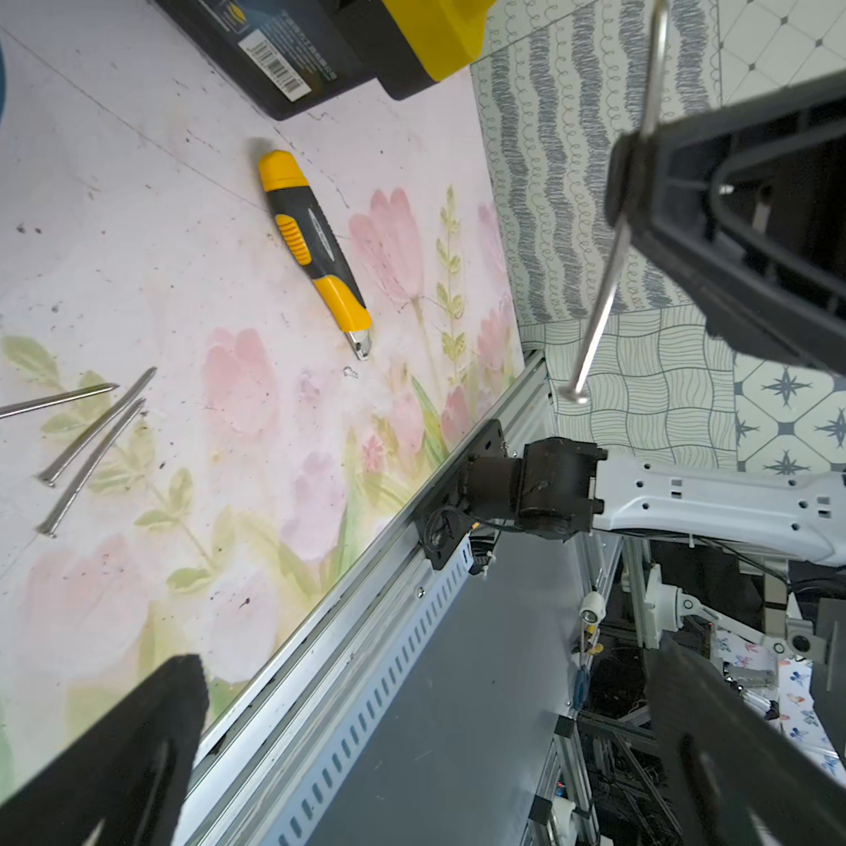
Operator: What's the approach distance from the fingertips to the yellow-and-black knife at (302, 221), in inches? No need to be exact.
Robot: 11 in.
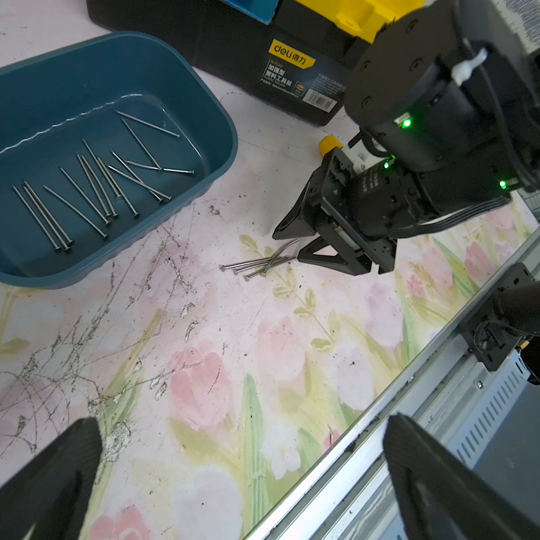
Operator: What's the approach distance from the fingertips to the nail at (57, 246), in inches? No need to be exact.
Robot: 7 in.
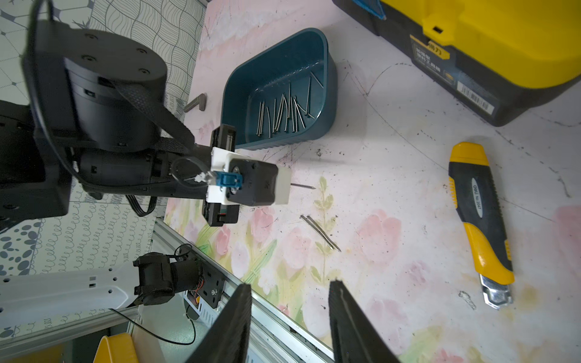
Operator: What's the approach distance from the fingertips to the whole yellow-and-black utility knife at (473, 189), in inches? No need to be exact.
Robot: 5 in.
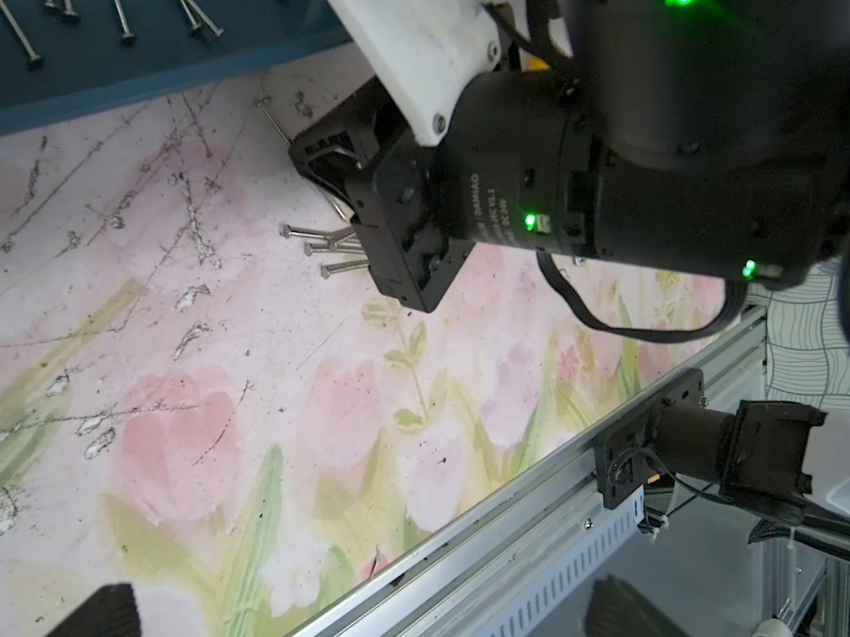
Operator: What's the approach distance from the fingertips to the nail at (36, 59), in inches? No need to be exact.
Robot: 6 in.
